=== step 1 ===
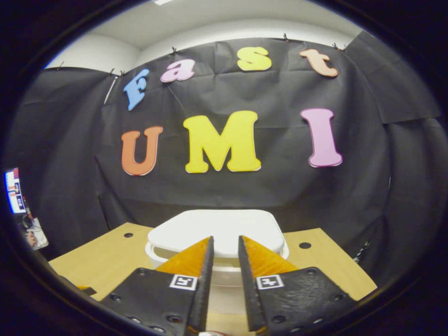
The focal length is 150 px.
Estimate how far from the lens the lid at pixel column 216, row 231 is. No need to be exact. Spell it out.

Nine inches.

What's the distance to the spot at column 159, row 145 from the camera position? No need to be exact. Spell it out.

Twenty-eight inches.

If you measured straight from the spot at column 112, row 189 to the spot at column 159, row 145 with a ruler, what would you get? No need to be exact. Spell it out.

Nineteen inches.

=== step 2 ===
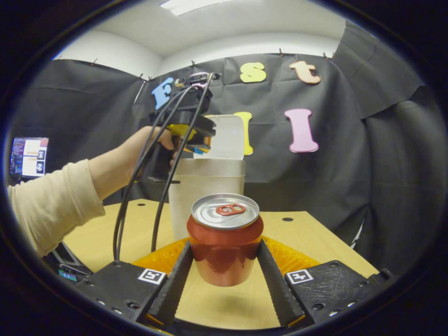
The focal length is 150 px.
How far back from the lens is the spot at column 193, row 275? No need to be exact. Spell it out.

Ten inches.

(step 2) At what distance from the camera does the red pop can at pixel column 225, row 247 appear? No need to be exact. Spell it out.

Three inches.

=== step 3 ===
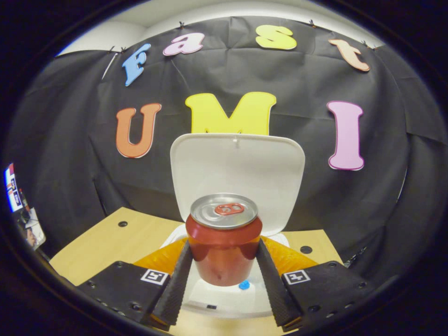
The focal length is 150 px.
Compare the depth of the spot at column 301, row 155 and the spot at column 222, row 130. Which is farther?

The spot at column 222, row 130.

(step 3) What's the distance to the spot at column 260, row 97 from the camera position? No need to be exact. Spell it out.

Nineteen inches.

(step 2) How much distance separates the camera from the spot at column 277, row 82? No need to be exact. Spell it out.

Thirty-two inches.

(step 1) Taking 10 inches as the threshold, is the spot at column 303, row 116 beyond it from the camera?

Yes.

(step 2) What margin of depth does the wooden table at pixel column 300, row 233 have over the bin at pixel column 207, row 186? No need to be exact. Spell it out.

Four inches.

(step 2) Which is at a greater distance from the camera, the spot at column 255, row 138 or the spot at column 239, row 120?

The spot at column 255, row 138.

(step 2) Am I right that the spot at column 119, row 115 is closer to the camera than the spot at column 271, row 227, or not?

No.

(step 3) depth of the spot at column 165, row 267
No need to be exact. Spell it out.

Three inches.

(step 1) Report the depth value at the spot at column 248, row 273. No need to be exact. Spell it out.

Three inches.

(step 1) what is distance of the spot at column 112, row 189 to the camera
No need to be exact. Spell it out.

Thirty inches.

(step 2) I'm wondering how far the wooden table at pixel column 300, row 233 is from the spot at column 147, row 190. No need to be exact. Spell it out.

Forty-one inches.

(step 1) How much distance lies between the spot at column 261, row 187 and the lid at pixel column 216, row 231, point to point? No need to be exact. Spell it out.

Seventeen inches.

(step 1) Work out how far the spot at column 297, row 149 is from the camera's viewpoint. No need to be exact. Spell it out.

Twenty-three inches.

